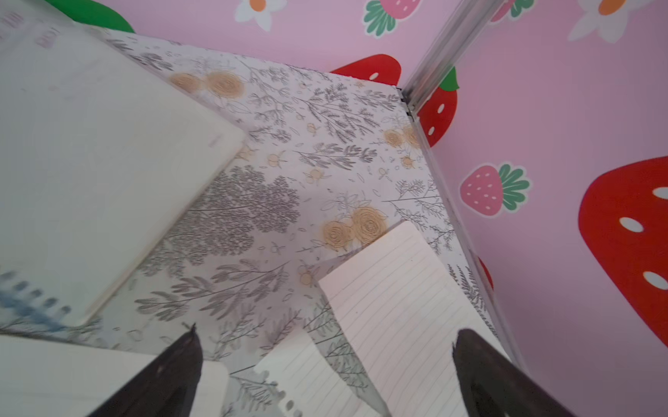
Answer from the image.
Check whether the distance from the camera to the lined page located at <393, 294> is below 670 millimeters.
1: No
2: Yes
2: Yes

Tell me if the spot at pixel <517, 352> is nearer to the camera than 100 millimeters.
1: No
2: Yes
1: No

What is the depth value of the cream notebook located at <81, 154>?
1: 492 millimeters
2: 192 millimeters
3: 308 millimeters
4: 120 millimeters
2: 192 millimeters

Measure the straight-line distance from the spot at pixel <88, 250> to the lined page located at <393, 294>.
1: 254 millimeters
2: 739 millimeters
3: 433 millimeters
1: 254 millimeters

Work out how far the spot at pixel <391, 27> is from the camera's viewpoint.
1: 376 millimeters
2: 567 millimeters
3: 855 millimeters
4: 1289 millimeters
1: 376 millimeters

